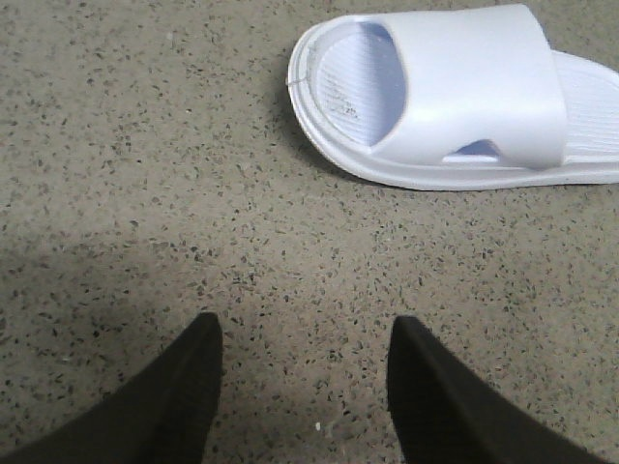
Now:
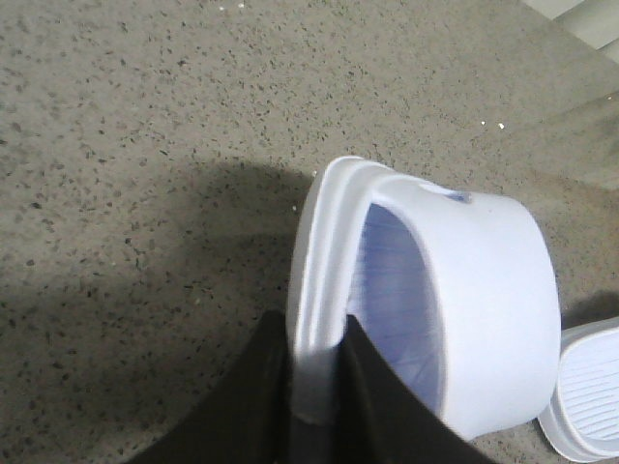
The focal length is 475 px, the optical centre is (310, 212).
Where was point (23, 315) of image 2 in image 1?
[135, 55]
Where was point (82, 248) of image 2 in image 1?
[174, 25]
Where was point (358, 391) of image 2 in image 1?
on the gripper
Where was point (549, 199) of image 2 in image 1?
out of view
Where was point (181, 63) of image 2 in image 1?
out of view
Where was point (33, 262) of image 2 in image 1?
[141, 27]
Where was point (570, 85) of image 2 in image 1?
out of view
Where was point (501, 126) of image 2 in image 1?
out of view
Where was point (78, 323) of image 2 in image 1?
[171, 67]
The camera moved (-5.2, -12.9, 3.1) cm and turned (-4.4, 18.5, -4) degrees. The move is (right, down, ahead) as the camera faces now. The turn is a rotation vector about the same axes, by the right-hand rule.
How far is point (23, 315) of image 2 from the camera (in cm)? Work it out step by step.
Same point in image 1: (135, 55)
Lens distortion: small
Corrected for the turn = (135, 55) rotated by (4.4, -18.5, 4) degrees = (-64, -45)
Disparity in y = -45 - 315 = -360 px
Pixels from centre = -45 - 212 = -257 px
Depth = (focal length × move down - pixels from centre × move ahead) / disparity = (475 × (-12.9) - (-257) × 3.1) / (-360) = (-6127.5 - (-796.7)) / (-360) = -5330.8 / (-360) = 14.8 cm
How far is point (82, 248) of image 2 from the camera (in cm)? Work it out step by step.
Same point in image 1: (174, 25)
Lens distortion: small
Corrected for the turn = (174, 25) rotated by (4.4, -18.5, 4) degrees = (-7, -71)
Disparity in y = -71 - 248 = -319 px
Pixels from centre = -71 - 212 = -283 px
Depth = (focal length × move down - pixels from centre × move ahead) / disparity = (475 × (-12.9) - (-283) × 3.1) / (-319) = (-6127.5 - (-877.3)) / (-319) = -5250.2 / (-319) = 16.5 cm
